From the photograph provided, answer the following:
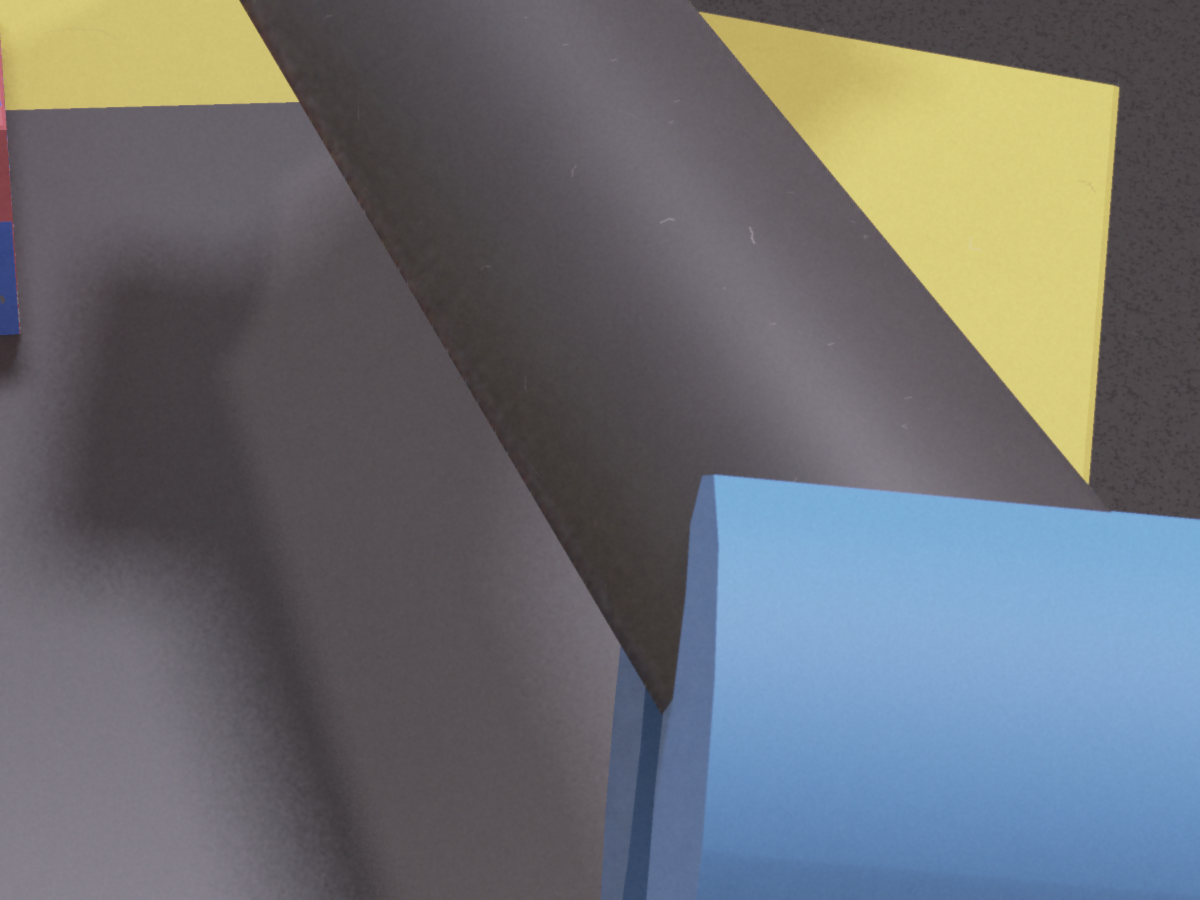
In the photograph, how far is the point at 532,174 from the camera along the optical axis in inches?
18.94

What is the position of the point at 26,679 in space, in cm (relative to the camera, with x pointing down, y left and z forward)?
(5.5, 13.6, 75.6)

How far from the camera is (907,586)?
14.68 inches

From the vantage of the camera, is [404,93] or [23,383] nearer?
[404,93]

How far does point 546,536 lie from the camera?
0.80 metres

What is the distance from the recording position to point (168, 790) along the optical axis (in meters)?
0.74

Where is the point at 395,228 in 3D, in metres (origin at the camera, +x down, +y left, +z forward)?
(-0.036, 0.033, 0.516)

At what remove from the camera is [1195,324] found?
6.872 ft

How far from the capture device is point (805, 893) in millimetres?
359

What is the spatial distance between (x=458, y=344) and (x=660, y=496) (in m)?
0.07

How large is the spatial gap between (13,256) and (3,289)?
0.041 ft

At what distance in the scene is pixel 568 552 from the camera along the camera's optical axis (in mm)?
470

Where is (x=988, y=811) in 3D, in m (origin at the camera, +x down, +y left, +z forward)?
(0.041, -0.044, 0.360)

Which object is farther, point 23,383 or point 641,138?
point 23,383

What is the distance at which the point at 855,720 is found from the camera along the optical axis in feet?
1.19

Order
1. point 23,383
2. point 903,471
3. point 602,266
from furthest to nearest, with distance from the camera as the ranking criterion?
point 23,383
point 602,266
point 903,471

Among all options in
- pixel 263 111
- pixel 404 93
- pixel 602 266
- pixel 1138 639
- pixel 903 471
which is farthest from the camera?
pixel 263 111

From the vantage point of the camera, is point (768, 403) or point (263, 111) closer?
point (768, 403)

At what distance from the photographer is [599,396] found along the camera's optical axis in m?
0.45

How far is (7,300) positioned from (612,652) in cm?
18.2

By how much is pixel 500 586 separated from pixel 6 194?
15.6 cm

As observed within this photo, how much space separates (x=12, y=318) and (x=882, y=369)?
17.11 inches

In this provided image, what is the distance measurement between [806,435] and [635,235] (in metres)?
0.06
